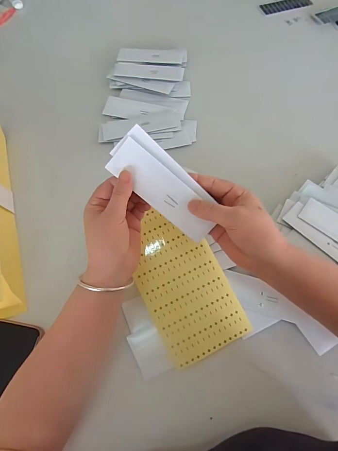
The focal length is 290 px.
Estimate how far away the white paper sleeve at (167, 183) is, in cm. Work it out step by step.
Edge pixels: (116, 144), (213, 228)
Actual span: about 14.4 cm
Apparent span = sqrt((213 - 116)^2 + (228 - 144)^2) = 128 px
Depth = focal length * actual span / apparent span = 290 * 14.4 / 128 = 32.6 cm
